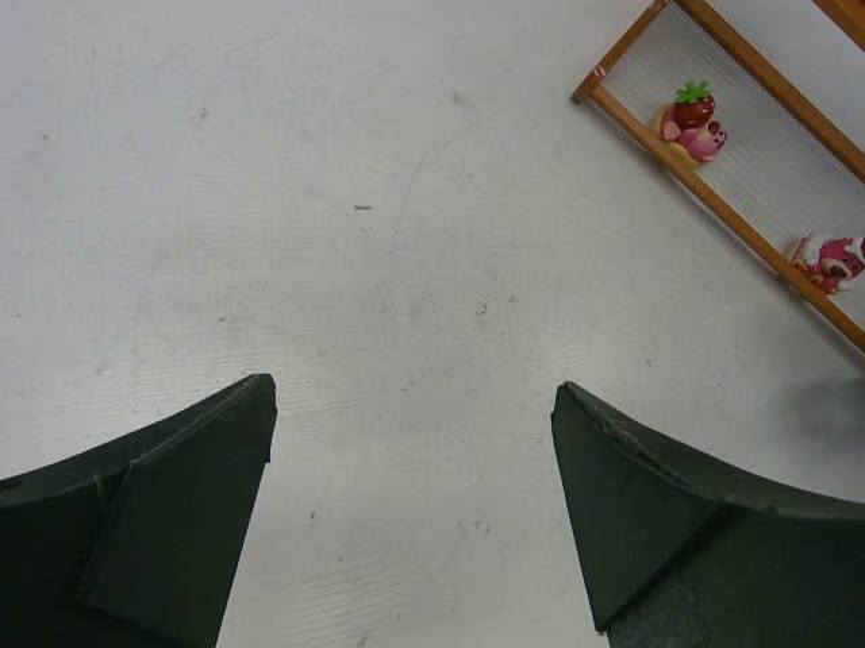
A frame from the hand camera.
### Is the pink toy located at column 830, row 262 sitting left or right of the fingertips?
right

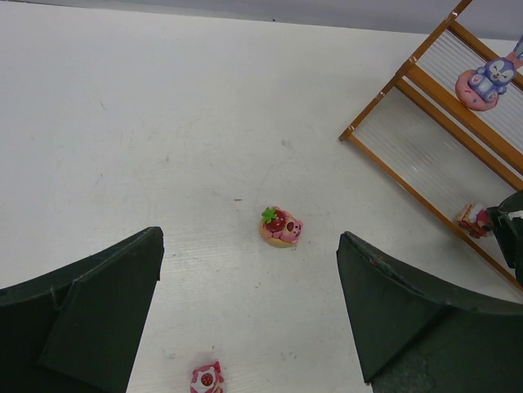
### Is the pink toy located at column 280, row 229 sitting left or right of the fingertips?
right

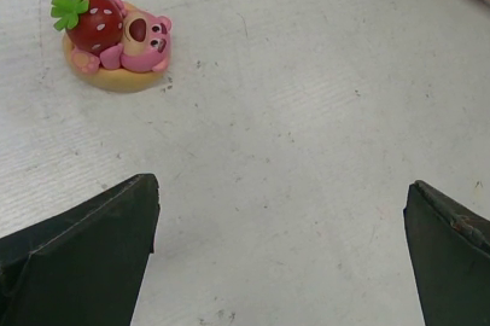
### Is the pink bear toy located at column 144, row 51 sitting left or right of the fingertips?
left

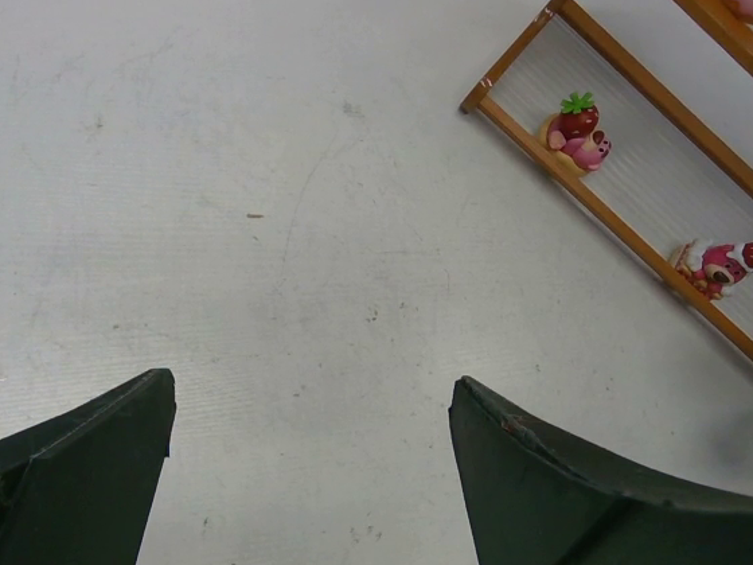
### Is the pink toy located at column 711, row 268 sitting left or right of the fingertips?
right

